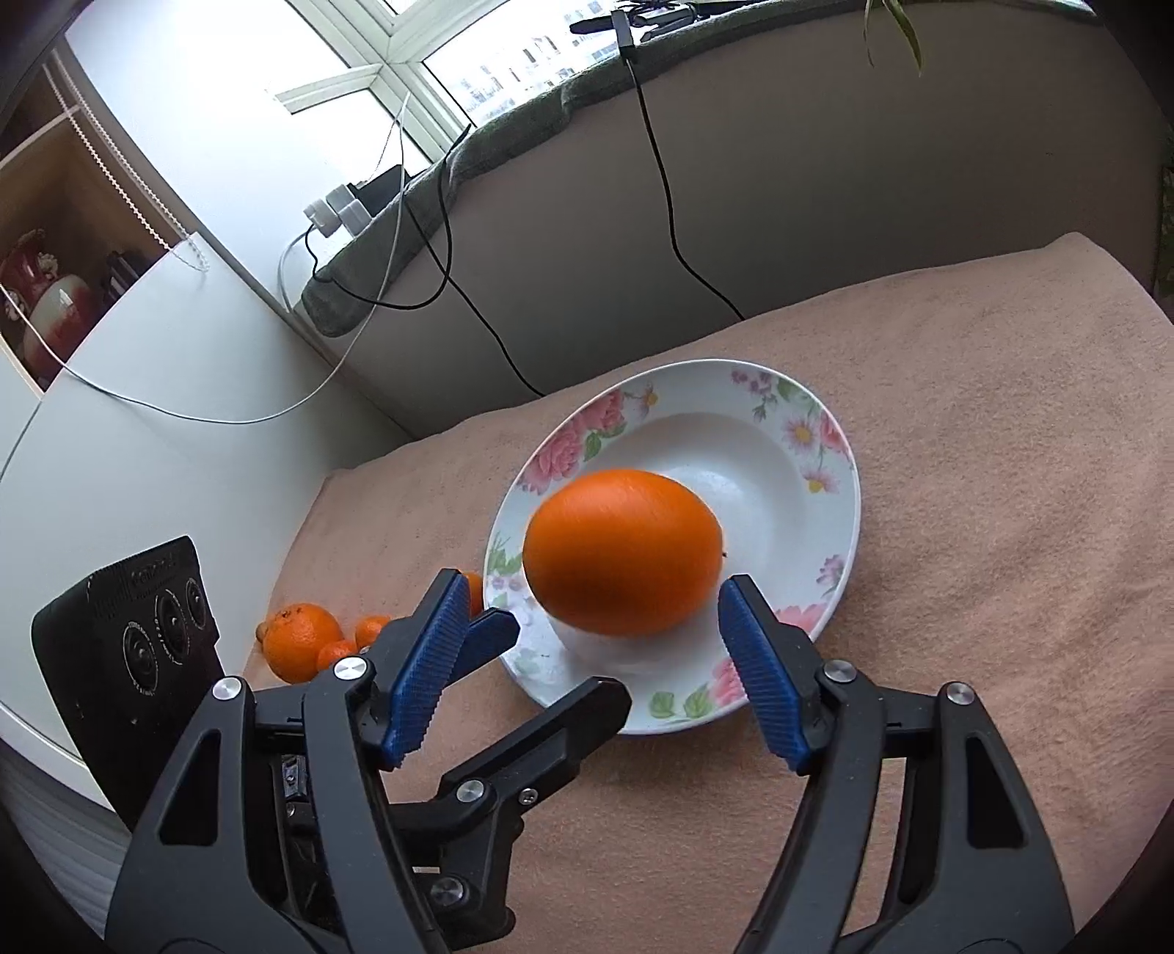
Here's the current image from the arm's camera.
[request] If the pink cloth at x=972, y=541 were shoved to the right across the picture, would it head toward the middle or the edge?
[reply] The edge
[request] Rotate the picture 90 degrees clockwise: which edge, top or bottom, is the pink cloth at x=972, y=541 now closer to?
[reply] Bottom
